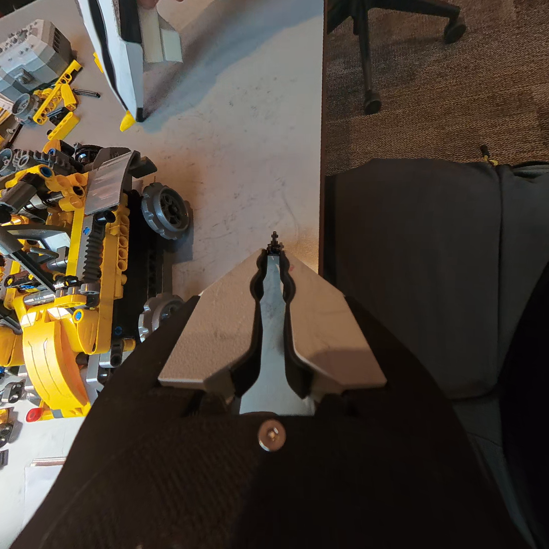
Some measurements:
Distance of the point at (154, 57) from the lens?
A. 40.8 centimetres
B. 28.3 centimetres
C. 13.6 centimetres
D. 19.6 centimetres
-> D.
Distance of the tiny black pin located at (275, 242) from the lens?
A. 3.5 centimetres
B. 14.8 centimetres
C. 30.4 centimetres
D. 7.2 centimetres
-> B.
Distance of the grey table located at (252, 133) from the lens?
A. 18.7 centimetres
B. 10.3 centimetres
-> A.
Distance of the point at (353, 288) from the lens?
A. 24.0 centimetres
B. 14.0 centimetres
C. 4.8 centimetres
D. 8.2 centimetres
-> A.
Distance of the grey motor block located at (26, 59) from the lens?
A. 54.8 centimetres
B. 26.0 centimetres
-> B.
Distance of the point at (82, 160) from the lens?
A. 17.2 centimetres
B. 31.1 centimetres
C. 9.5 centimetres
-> A.
